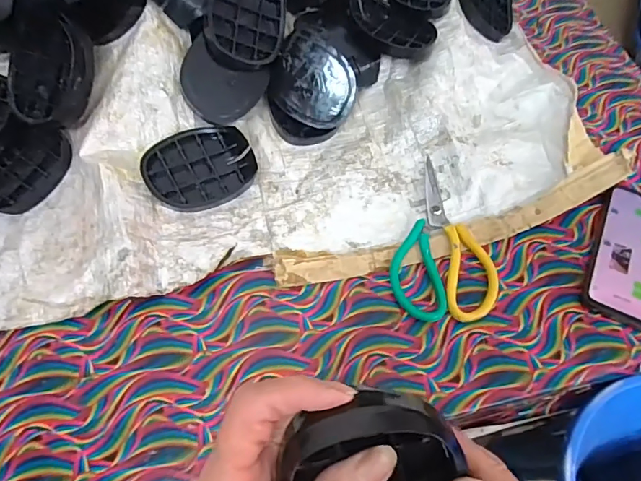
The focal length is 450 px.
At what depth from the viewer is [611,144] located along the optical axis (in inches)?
21.41

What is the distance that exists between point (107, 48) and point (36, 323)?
1.038ft

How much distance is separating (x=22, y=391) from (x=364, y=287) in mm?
323

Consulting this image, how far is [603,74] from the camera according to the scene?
60.3cm

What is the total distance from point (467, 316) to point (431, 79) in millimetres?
291

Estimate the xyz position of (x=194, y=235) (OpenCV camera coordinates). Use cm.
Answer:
(-13.2, -0.5, 48.7)

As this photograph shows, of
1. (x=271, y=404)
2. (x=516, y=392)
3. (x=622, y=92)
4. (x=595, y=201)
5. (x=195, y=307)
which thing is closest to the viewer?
(x=271, y=404)

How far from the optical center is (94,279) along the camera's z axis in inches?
17.94

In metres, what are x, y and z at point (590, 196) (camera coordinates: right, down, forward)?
(0.302, -0.049, 0.491)

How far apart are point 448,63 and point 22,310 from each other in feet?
1.775

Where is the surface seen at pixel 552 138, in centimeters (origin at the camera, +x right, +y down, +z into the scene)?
(28.9, -12.6, 54.7)

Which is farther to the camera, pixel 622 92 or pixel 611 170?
pixel 622 92

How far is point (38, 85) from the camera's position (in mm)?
520

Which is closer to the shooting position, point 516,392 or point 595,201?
point 516,392

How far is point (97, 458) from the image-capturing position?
38.8 cm

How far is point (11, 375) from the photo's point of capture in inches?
16.91

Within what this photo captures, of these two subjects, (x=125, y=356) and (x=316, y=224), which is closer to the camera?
(x=125, y=356)

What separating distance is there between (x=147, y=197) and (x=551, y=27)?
61.9cm

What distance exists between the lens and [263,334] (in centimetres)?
43.8

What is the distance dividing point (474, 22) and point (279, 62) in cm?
29.3

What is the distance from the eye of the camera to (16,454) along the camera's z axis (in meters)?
0.396

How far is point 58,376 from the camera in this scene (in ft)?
1.398

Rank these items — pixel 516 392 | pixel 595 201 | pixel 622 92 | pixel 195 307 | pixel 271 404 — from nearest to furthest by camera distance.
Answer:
pixel 271 404
pixel 516 392
pixel 195 307
pixel 595 201
pixel 622 92
